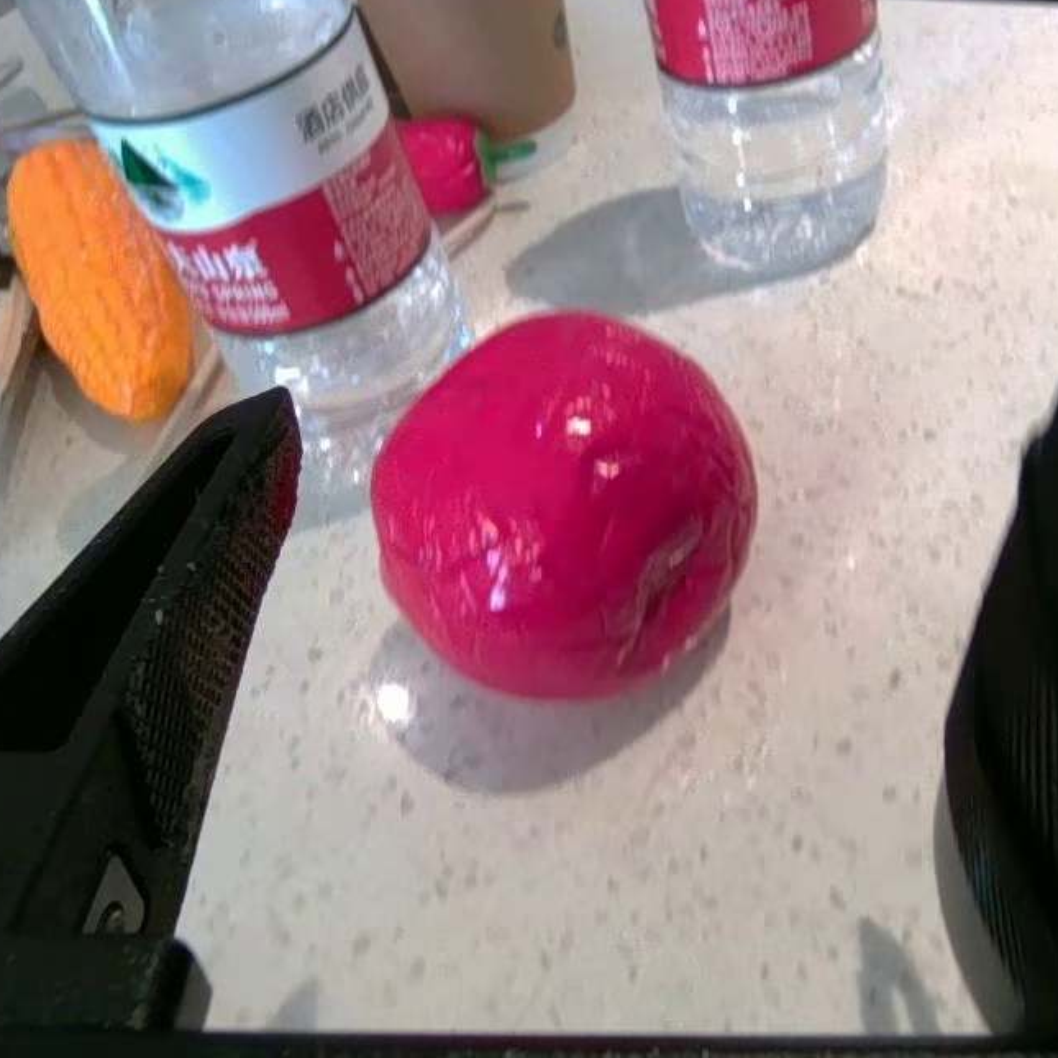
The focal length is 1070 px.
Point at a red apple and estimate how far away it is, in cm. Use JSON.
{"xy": [560, 502], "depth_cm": 19.5}
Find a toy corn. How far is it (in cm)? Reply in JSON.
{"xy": [100, 278], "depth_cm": 33.4}
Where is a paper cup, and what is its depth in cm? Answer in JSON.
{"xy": [458, 7], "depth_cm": 34.7}
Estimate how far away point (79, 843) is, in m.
0.072
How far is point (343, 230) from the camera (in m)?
0.239
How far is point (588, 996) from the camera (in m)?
0.197
